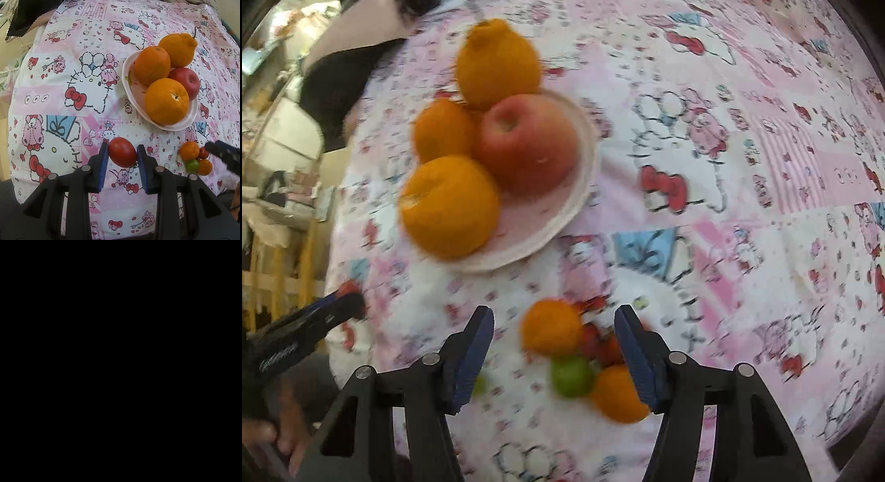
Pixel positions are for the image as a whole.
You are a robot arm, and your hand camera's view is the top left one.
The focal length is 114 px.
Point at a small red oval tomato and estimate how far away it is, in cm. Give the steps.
Location: (122, 151)
Edge pixels: (113, 162), (131, 143)
Size in the image = √((131 - 113)² + (162 - 143)²) = 26 px
Real size ≈ 2.7 cm
Distance from the camera = focal length × real size / size in the image = 114 × 2.7 / 26 = 11.8 cm
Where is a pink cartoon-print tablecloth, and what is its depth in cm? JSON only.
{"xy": [51, 92], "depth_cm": 17.2}
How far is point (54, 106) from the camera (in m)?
0.17
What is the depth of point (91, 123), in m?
0.18
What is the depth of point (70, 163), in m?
0.16
